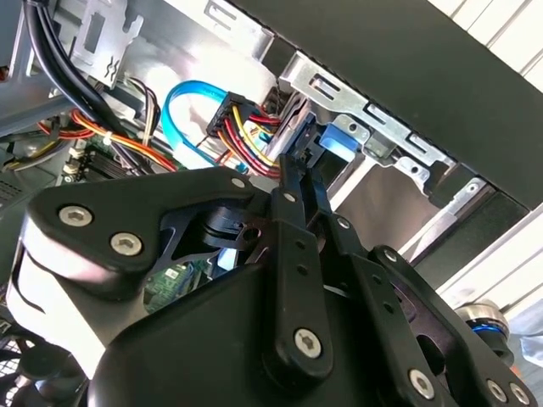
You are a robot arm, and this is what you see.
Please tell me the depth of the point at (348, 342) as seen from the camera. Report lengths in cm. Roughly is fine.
About 8 cm.
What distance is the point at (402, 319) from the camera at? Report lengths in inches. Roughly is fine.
3 in, roughly.
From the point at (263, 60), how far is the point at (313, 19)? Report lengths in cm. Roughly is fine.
My estimate is 2 cm.
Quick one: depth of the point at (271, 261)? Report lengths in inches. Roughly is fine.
Roughly 3 in from the viewpoint.
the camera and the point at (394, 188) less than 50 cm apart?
Yes.
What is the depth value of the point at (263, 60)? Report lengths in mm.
It's roughly 128 mm from the lens.
